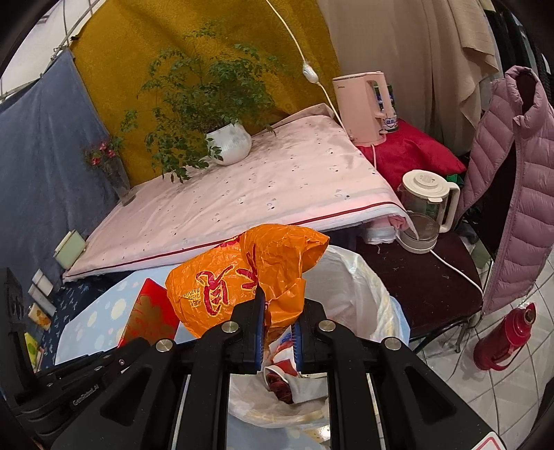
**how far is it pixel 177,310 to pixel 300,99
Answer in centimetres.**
87.8 centimetres.

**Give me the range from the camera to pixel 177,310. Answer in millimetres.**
146 millimetres.

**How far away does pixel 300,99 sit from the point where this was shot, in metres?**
0.759 metres.

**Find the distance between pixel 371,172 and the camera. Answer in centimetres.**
37.4 centimetres.

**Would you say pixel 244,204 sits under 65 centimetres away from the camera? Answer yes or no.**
Yes.

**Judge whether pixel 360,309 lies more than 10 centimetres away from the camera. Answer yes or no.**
Yes.

